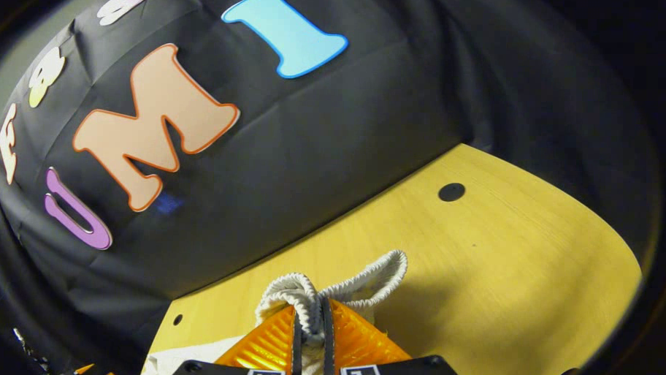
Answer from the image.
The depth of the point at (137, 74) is 33 centimeters.
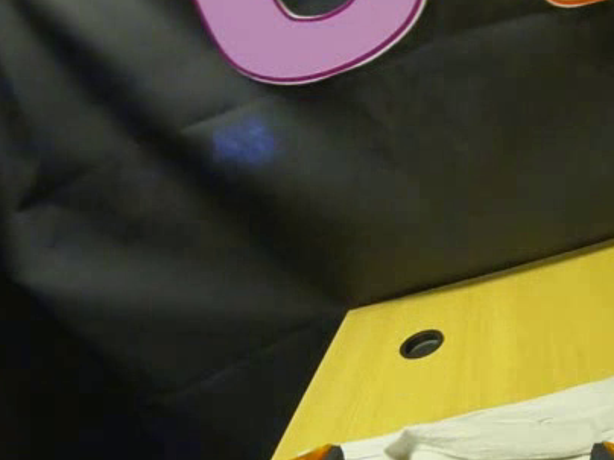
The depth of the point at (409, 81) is 50 centimeters.
